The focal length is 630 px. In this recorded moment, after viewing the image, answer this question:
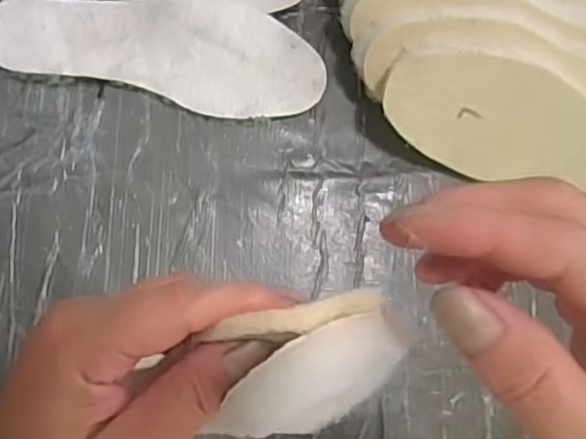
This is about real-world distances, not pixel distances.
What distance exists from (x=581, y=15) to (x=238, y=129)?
272mm

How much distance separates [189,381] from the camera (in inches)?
8.16

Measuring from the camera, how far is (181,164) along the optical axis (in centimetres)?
52.2

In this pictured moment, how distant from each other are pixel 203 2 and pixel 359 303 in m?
0.383

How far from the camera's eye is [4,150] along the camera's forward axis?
1.634 ft

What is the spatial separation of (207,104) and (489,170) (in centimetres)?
22.8

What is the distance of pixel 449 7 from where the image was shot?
0.494m

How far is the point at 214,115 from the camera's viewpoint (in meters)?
0.520

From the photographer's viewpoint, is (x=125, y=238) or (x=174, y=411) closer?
(x=174, y=411)

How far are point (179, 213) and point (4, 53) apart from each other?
20.2 centimetres

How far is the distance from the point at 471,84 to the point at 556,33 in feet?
0.249

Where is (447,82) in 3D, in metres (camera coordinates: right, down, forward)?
(0.111, -0.102, 0.490)

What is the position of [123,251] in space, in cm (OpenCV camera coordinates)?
(-13.9, 2.6, 50.4)

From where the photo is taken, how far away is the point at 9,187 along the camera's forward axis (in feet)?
1.626

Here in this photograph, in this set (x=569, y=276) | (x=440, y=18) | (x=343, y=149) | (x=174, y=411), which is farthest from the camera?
(x=343, y=149)

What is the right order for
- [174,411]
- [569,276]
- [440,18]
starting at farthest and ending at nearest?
[440,18] → [174,411] → [569,276]

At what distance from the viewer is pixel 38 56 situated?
0.504 meters

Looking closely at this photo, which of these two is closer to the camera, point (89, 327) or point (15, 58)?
point (89, 327)

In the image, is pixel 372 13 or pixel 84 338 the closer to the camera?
pixel 84 338

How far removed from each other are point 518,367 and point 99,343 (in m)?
0.118

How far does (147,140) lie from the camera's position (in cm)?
52.1

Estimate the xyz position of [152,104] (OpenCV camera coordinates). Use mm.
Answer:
(-119, -98, 521)

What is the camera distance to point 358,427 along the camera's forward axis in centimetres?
51.4
